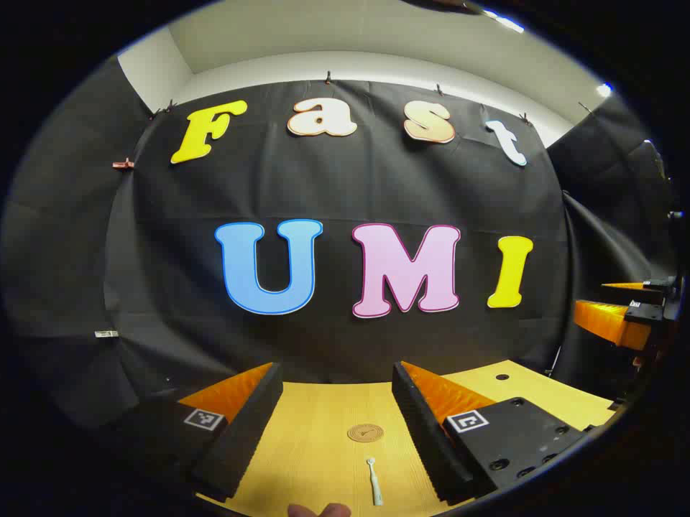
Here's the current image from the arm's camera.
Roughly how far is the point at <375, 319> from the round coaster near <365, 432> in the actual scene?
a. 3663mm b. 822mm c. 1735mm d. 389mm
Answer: d. 389mm
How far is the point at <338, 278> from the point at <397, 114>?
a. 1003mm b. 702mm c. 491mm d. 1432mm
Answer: b. 702mm
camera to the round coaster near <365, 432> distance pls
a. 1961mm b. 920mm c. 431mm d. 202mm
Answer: c. 431mm
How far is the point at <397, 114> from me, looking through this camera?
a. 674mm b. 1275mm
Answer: a. 674mm
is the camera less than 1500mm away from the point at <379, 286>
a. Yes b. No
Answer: a. Yes
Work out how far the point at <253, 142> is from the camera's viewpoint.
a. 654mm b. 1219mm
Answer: a. 654mm
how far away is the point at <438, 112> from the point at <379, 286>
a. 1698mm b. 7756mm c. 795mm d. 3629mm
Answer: c. 795mm
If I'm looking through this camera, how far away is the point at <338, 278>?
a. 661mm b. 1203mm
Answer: a. 661mm
